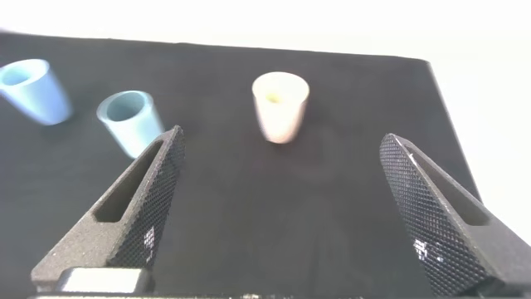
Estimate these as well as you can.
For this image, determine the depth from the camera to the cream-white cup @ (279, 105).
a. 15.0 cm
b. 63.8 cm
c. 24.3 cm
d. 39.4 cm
d
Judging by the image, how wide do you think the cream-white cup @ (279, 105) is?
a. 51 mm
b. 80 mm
b
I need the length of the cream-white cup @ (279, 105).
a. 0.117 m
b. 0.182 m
a
